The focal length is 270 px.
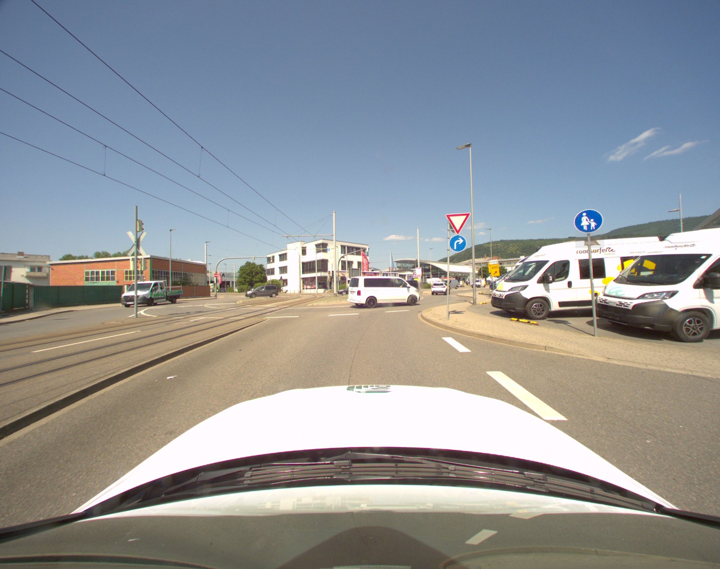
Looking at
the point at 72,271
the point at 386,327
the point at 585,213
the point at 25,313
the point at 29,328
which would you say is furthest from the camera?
the point at 72,271

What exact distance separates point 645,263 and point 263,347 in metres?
10.6

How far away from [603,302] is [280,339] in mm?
9016

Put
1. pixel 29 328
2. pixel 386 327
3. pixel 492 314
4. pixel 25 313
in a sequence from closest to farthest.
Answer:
pixel 386 327
pixel 492 314
pixel 29 328
pixel 25 313

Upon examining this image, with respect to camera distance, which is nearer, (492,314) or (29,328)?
(492,314)

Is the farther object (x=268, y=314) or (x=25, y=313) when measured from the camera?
(x=25, y=313)

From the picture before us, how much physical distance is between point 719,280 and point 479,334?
16.7ft

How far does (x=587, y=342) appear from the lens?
245 inches

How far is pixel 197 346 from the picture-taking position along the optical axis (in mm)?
6895

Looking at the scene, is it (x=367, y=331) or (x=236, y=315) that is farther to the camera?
(x=236, y=315)

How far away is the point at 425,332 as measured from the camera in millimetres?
8266

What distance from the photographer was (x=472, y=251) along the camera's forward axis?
50.0ft

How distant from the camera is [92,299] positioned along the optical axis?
26183mm

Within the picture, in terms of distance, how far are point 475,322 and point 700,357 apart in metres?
4.71

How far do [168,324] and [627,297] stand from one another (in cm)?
1542

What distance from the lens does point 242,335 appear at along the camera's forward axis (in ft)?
27.5

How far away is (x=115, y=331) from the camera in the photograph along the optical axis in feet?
31.2

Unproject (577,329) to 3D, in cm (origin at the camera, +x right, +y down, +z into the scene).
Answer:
(606, 131, 768)

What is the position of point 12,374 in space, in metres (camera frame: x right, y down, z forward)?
(-6.04, 1.54, 4.61)

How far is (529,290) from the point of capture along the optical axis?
9167mm

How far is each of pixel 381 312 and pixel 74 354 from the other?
436 inches

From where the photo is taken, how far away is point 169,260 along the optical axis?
38.2 m

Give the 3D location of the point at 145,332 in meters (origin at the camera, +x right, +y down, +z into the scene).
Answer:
(-7.38, 1.63, 9.07)
